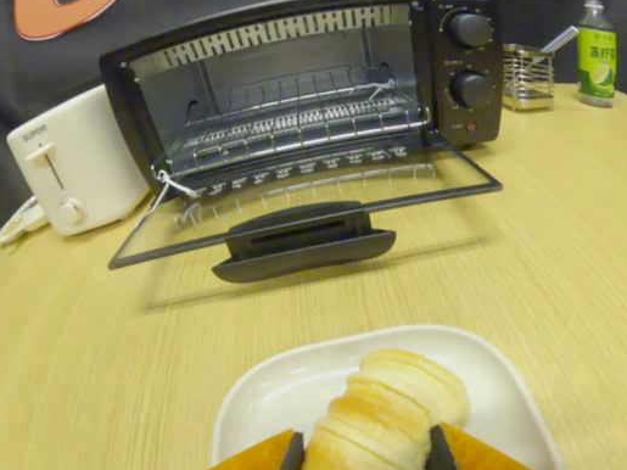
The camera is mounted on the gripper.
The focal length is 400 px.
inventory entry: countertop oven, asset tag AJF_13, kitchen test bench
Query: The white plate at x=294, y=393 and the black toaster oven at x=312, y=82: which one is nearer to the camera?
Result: white plate
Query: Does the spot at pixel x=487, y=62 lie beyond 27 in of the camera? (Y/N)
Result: N.
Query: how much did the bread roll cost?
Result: can't tell from the photo
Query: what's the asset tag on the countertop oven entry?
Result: the asset tag is AJF_13.
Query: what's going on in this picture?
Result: a gripper is at a bread roll on a white plate, with an open black toaster oven behind it and a white toaster and a bottle further back on the table.
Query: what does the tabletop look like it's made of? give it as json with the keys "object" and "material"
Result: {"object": "tabletop", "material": "wood or wood-look laminate"}
